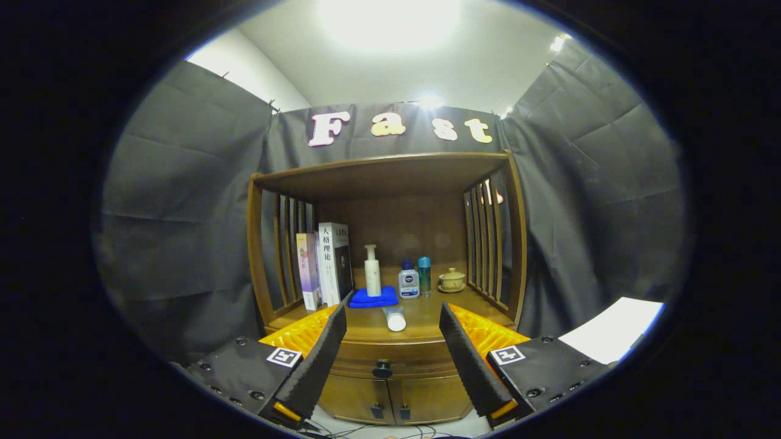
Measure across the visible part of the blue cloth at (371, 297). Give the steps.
Physical size ~ 12.3 cm
Opposite edges: (351, 299), (396, 295)
Apparent size = sqrt((396 - 351)**2 + (299 - 295)**2) = 45 px
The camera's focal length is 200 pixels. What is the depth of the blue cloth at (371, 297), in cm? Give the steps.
Depth = focal length * physical size / apparent size = 200 * 12.3 / 45 = 54.7 cm
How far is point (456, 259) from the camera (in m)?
0.645
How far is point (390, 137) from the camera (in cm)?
129.9
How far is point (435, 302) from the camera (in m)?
0.507
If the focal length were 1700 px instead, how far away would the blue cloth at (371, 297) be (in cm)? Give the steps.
Depth = focal length * physical size / apparent size = 1700 * 12.3 / 45 = 464.7 cm
